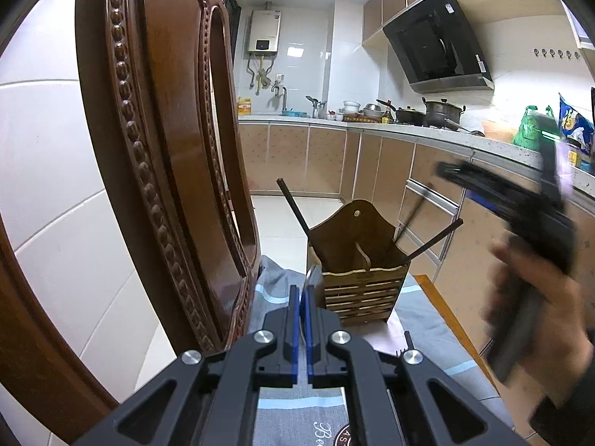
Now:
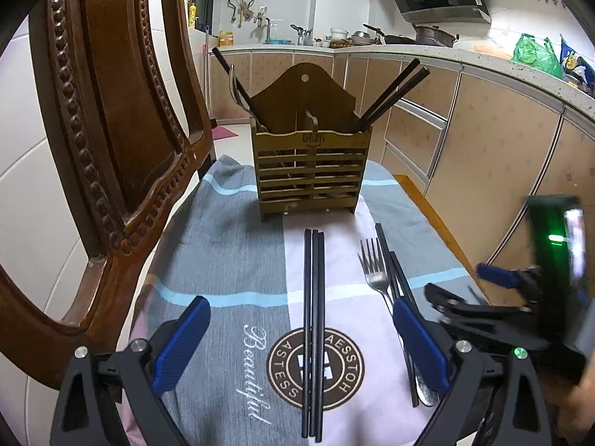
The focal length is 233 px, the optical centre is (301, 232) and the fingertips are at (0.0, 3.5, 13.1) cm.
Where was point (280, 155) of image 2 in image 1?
[338, 288]
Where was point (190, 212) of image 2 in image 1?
[249, 324]
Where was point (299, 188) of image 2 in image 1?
[348, 310]
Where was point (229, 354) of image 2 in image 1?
[305, 444]
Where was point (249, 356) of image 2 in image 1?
[321, 443]
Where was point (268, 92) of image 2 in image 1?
[324, 226]
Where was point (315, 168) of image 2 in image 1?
[362, 295]
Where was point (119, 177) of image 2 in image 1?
[215, 323]
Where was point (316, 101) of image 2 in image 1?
[364, 233]
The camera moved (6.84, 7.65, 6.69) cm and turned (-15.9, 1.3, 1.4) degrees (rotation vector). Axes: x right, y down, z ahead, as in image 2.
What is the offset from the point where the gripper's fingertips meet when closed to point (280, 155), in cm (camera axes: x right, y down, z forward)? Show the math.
In image 1: (338, 288)
Lens distortion: too large to triangulate
Depth ≈ 25.9 cm
Right of the camera ≈ -2.4 cm
Down from the camera ≈ -8.9 cm
From the fingertips = (right, down, depth) − fingertips = (-2.4, -8.9, 25.9) − (0.0, 3.5, 13.1) = (-2.4, -12.4, 12.8) cm
Would closing now pinch that exact spot? no
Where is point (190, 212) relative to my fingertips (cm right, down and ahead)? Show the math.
In image 1: (249, 324)
Lens distortion: too large to triangulate
Depth ≈ 31.0 cm
Right of the camera ≈ -16.1 cm
Down from the camera ≈ -2.8 cm
From the fingertips = (right, down, depth) − fingertips = (-16.1, -2.8, 31.0) − (0.0, 3.5, 13.1) = (-16.1, -6.3, 17.9) cm
Would closing now pinch that exact spot? no
